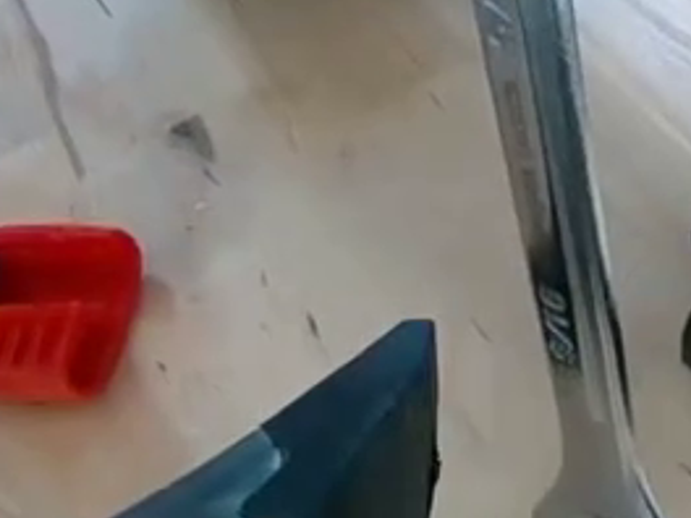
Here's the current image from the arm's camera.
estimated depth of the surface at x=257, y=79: 0.21 m
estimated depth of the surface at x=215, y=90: 0.21 m
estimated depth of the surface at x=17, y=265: 0.18 m
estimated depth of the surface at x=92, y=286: 0.18 m
